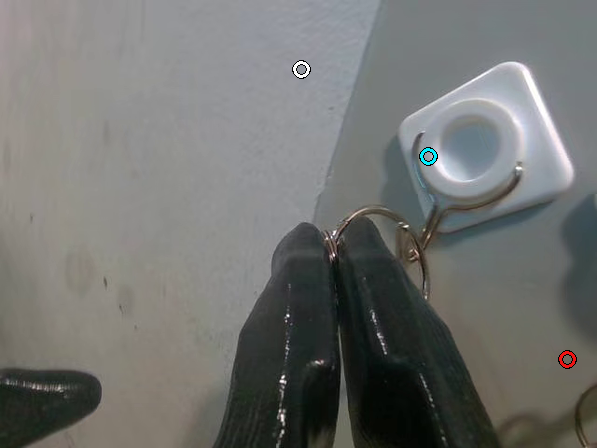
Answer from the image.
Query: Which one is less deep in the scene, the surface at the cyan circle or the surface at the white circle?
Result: the surface at the cyan circle
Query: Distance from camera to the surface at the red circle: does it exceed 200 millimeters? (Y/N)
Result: N
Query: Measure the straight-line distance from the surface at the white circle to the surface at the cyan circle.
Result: 80 millimeters
